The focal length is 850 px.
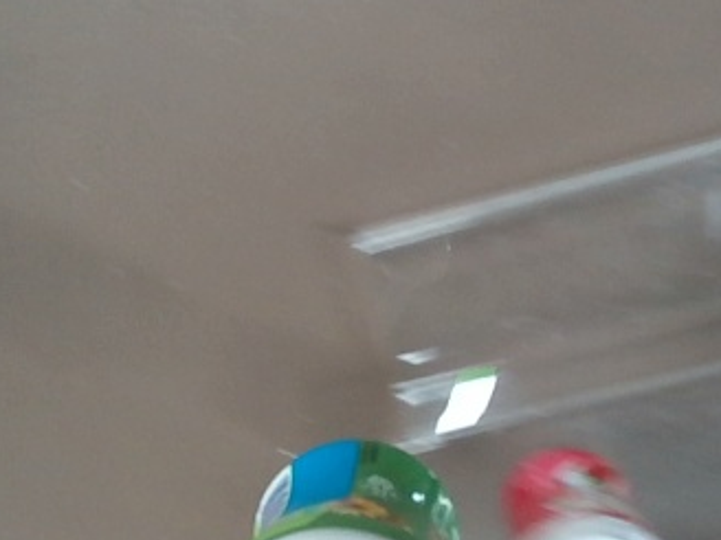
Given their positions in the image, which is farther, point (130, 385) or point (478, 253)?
point (130, 385)

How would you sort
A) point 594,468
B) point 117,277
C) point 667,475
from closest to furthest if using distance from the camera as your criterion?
1. point 594,468
2. point 667,475
3. point 117,277

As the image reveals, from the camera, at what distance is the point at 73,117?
0.43m

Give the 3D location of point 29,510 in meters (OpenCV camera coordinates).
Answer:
(-0.186, 0.136, 0.471)

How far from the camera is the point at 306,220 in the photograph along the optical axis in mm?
429

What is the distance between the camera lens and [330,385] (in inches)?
17.37

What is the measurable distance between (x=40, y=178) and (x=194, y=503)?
19.0 cm

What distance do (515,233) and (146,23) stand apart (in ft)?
0.68

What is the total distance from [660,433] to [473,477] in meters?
0.10

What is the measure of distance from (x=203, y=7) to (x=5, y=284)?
6.93 inches

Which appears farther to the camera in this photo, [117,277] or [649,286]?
[117,277]

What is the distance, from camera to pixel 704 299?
0.41 m

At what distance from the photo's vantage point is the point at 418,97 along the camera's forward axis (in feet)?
1.36

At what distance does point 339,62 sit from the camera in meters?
0.42

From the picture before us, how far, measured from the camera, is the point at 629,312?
418mm

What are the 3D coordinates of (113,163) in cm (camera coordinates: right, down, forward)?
(-12.4, -5.3, 43.5)

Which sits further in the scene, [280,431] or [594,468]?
[280,431]

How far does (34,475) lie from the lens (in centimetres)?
46.7

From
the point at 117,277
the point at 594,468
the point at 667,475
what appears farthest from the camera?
the point at 117,277

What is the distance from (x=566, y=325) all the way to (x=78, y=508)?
28.5cm

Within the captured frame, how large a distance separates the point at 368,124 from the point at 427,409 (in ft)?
0.48

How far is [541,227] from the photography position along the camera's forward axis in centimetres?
41.7

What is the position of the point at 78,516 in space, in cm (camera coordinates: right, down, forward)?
(-15.9, 13.9, 46.9)
